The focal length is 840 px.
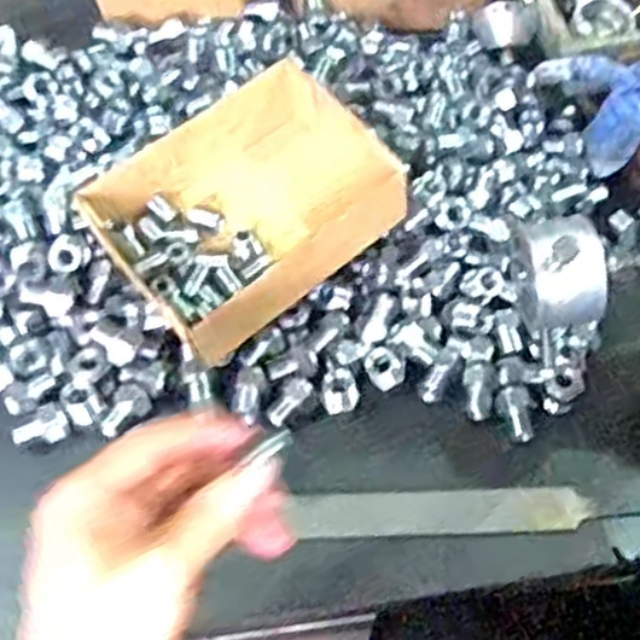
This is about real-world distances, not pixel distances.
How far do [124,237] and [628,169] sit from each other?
362mm

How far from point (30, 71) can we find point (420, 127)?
0.299 metres

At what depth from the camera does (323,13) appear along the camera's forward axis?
664 millimetres

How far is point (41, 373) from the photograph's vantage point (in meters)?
0.508

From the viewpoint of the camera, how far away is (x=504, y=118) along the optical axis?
58.4 centimetres

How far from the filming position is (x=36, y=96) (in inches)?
25.23

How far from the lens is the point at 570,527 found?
1.505 ft

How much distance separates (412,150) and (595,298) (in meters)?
0.254

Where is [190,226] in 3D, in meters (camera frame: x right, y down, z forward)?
(-0.077, -0.057, 0.514)

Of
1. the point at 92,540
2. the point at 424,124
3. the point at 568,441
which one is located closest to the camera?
the point at 92,540

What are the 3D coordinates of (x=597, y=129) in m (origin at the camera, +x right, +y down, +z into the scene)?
(0.202, -0.139, 0.589)

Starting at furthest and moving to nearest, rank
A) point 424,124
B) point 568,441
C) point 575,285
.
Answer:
1. point 424,124
2. point 568,441
3. point 575,285

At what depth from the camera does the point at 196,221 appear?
20.32 inches

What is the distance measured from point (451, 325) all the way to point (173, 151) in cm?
20.1

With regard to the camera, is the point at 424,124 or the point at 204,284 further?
the point at 424,124

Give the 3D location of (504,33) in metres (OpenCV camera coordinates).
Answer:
(0.147, -0.230, 0.651)

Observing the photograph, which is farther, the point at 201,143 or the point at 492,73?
the point at 492,73

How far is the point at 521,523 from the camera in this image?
0.470 m

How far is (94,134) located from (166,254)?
0.505ft

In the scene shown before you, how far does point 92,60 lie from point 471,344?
37.6 centimetres

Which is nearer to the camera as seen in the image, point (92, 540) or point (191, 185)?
point (92, 540)

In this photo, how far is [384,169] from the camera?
1.585 ft

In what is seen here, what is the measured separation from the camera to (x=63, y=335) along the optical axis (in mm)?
523
